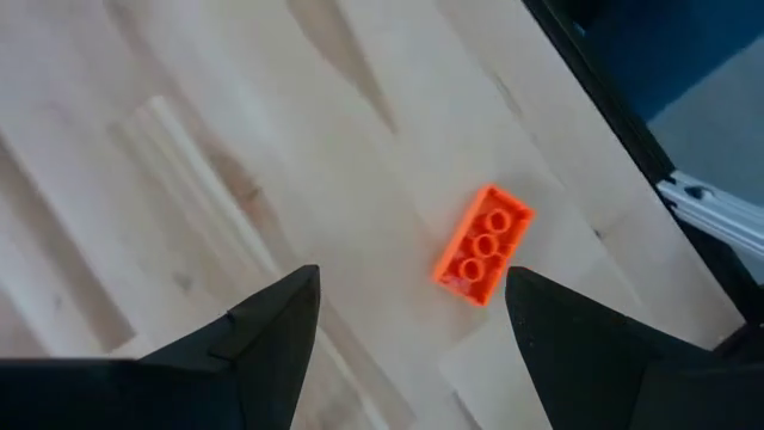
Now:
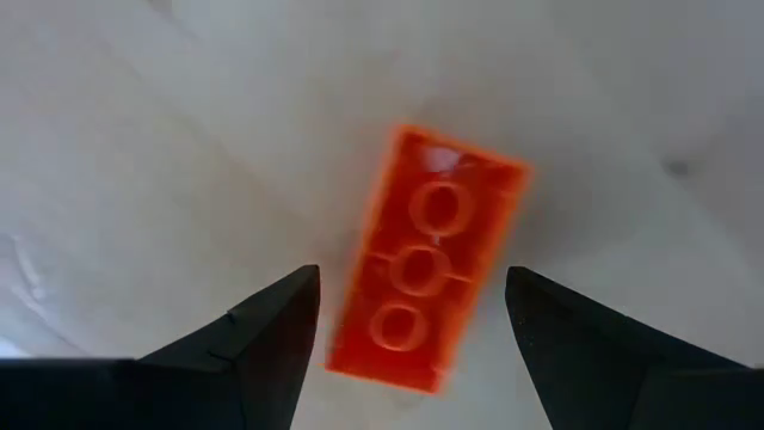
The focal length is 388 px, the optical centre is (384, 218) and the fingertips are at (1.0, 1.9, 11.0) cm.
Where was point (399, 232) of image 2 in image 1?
[479, 229]
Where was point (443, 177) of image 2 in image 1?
[502, 205]
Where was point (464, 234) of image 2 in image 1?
[506, 233]
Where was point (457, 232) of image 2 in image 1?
[504, 231]
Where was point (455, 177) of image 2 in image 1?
[507, 206]
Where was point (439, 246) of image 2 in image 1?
[496, 237]
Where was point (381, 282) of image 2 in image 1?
[468, 248]
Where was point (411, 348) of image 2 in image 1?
[477, 280]
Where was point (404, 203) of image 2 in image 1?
[483, 218]
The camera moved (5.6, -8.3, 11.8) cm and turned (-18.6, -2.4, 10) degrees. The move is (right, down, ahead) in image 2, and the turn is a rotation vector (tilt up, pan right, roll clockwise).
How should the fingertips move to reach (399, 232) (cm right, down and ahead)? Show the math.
Match in image 1: (479, 229)
Lens distortion: small
Without the rotation = (479, 229) rotated by (18.6, 2.4, -10) degrees = (491, 80)
Disparity in y = 80 - 232 = -152 px
Pixels from centre = 80 - 218 = -138 px
Depth = (focal length * move down - pixels from centre * move ahead) / disparity = (388 * (-8.3) - (-138) * 11.8) / (-152) = (-3220.4 - (-1628.4)) / (-152) = -1592 / (-152) = 10.5 cm
Right of the camera = (x - centre x) * depth / focal length = (399 - 384) * 10.5 / 388 = 0.4 cm
Down from the camera = (y - centre y) * depth / focal length = (232 - 218) * 10.5 / 388 = 0.4 cm
Offset = (right, down, depth) - fingertips = (0.4, 0.4, 10.5) - (1.0, 1.9, 11.0) = (-0.6, -1.5, -0.5) cm
Between the fingers? maybe
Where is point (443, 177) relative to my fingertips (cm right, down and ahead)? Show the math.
Match in image 1: (502, 205)
Lens distortion: small
Without the rotation = (502, 205) rotated by (18.6, 2.4, -10) degrees = (514, 48)
Disparity in y = 48 - 177 = -129 px
Pixels from centre = 48 - 218 = -170 px
Depth = (focal length * move down - pixels from centre * move ahead) / disparity = (388 * (-8.3) - (-170) * 11.8) / (-129) = (-3220.4 - (-2006)) / (-129) = -1214.4 / (-129) = 9.4 cm
Right of the camera = (x - centre x) * depth / focal length = (443 - 384) * 9.4 / 388 = 1.4 cm
Down from the camera = (y - centre y) * depth / focal length = (177 - 218) * 9.4 / 388 = -1.0 cm
Offset = (right, down, depth) - fingertips = (1.4, -1.0, 9.4) - (1.0, 1.9, 11.0) = (0.4, -2.9, -1.6) cm
Between the fingers? no
